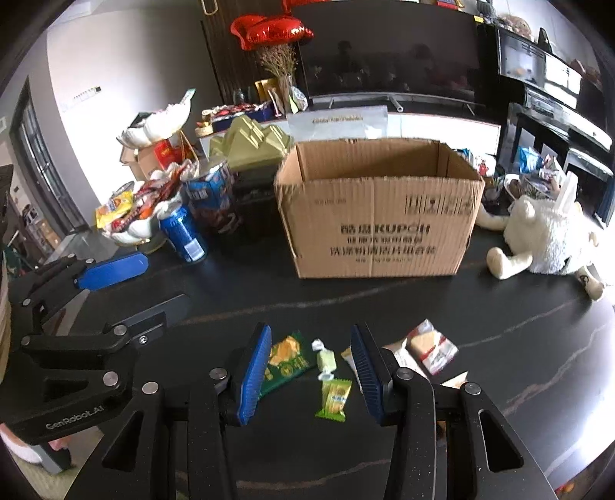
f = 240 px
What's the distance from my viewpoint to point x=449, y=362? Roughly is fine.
23 cm
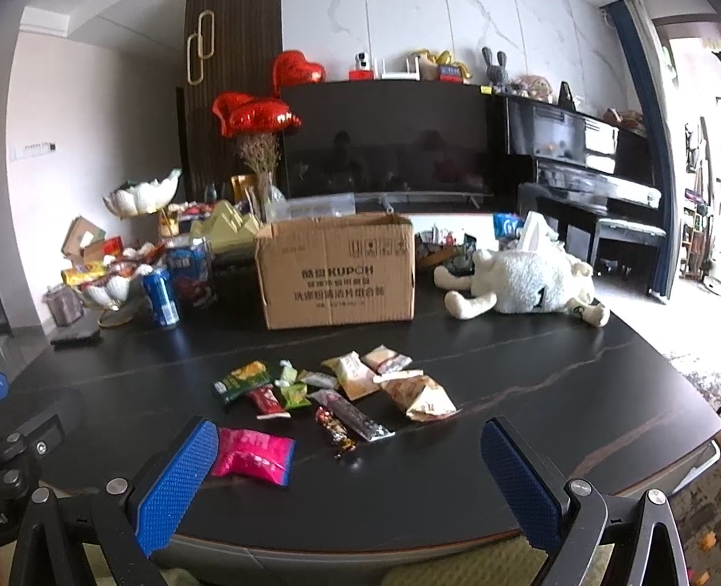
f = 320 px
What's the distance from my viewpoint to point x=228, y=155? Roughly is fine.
175 cm
